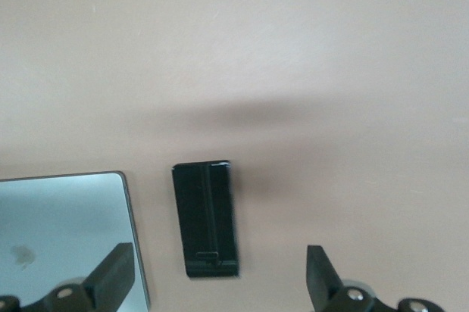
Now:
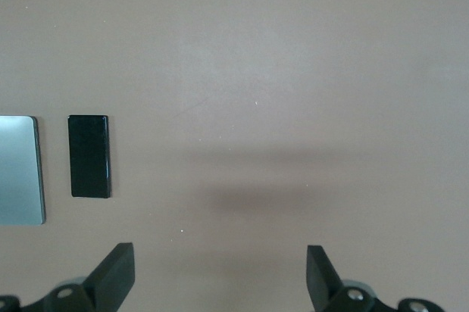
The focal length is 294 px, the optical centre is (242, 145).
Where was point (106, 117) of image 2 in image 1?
[227, 162]
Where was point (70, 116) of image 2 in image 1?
[175, 166]
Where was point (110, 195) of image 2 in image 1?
[240, 269]
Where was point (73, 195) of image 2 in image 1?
[189, 274]
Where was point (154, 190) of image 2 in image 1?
[304, 257]
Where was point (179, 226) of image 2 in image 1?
hidden
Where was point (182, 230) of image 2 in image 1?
hidden
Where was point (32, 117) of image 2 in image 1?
[120, 173]
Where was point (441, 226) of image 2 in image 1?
out of view
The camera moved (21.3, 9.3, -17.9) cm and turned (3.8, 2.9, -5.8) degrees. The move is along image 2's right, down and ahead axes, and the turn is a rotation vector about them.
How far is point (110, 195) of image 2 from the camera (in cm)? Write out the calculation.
In image 1: (240, 269)
Lens distortion: small
Corrected for the turn = (240, 269) rotated by (-3.8, -2.9, 5.8) degrees = (211, 291)
Parallax in x = 211 - 110 = 101 px
Pixels from centre = 211 - 242 = -31 px
Depth = (focal length × move right - pixels from centre × move ahead) / parallax = (294 × 21.3 - (-31) × (-17.9)) / 101 = (6262.2 - 554.9) / 101 = 5707.3 / 101 = 56.5 cm
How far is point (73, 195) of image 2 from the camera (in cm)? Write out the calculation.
In image 1: (189, 274)
Lens distortion: small
Corrected for the turn = (189, 274) rotated by (-3.8, -2.9, 5.8) degrees = (157, 293)
Parallax in y = 293 - 195 = 98 px
Pixels from centre = 293 - 145 = 148 px
Depth = (focal length × move down - pixels from centre × move ahead) / parallax = (294 × 9.3 - 148 × (-17.9)) / 98 = (2734.2 - (-2649.2)) / 98 = 5383.4 / 98 = 54.9 cm
